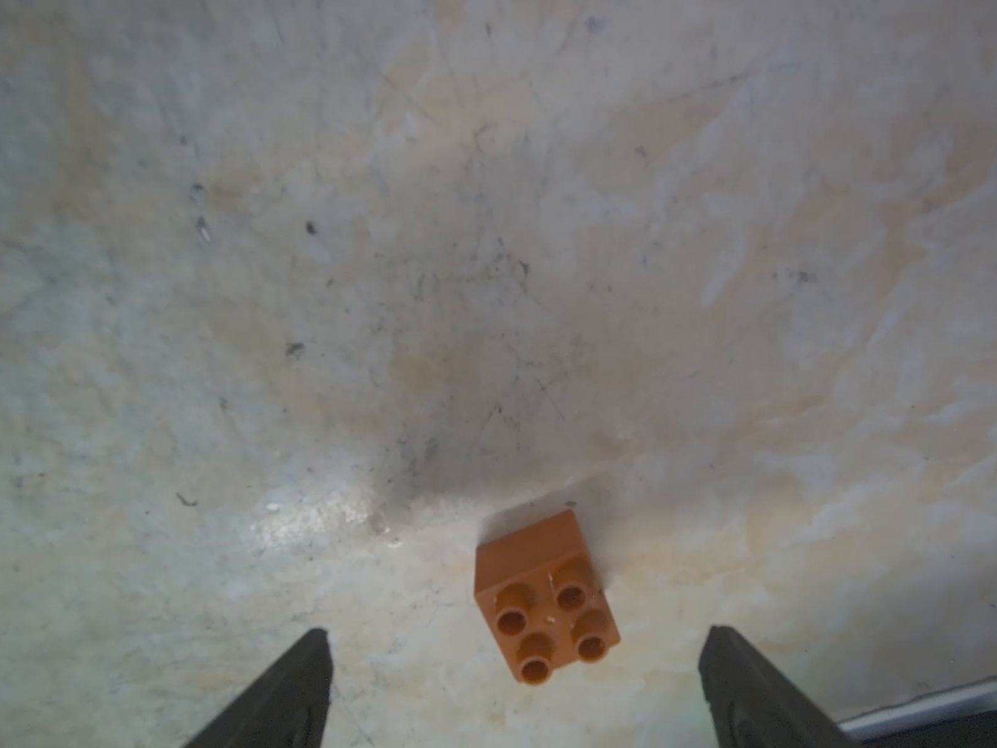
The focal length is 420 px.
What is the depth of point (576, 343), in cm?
11.0
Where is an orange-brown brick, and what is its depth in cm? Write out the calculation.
Position in the image: (538, 590)
Endpoints: (487, 623), (598, 579)
Apparent span = √((598 − 487)² + (623 − 579)²) = 119 px
Physical span ≈ 3.0 cm
Distance from the camera = focal length × physical span ÷ apparent span = 420 × 3.0 ÷ 119 = 10.6 cm
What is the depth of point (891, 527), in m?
0.13
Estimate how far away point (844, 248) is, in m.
0.11
